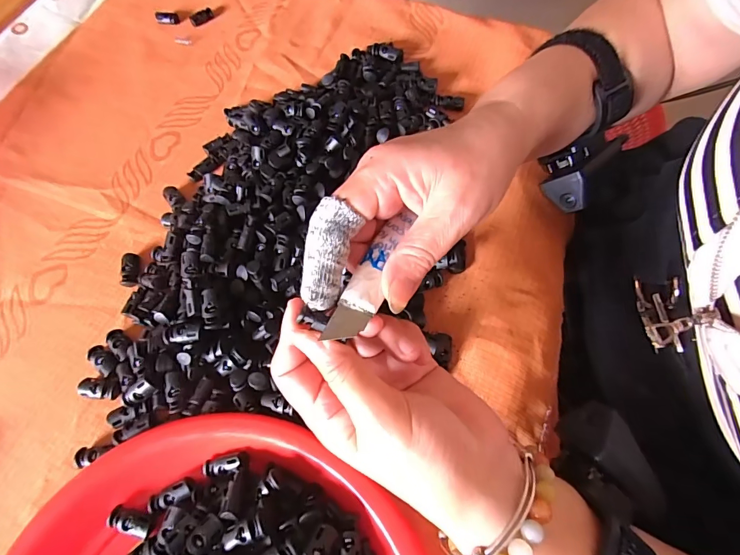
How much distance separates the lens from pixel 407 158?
0.19 meters

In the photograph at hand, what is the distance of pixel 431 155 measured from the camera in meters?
0.19

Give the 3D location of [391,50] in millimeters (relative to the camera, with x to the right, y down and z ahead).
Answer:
(22, -228, 398)

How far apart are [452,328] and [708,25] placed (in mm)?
246

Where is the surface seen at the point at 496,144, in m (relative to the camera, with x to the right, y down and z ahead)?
(0.062, -0.065, 0.195)

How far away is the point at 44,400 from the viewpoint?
0.951ft

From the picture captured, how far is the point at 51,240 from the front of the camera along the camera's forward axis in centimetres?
34.6

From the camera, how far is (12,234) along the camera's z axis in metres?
0.35

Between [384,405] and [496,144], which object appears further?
[496,144]

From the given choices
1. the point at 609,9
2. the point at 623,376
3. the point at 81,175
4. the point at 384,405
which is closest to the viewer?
the point at 384,405

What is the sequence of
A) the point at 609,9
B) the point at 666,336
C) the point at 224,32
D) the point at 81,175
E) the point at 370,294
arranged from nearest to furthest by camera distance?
the point at 370,294 → the point at 666,336 → the point at 609,9 → the point at 81,175 → the point at 224,32

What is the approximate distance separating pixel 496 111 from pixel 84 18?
1.747 feet

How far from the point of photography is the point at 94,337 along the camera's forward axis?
30.8 cm

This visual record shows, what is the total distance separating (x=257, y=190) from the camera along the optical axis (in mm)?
319

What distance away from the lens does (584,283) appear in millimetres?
336

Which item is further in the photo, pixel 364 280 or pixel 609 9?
pixel 609 9

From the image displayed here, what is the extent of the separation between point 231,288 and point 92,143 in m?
0.24

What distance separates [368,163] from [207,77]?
32.8cm

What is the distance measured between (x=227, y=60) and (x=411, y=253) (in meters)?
0.37

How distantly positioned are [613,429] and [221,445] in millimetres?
232

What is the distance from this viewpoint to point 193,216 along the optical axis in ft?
1.04

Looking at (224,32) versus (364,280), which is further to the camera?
(224,32)

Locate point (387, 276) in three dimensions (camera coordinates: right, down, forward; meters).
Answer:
(0.009, 0.000, 0.190)
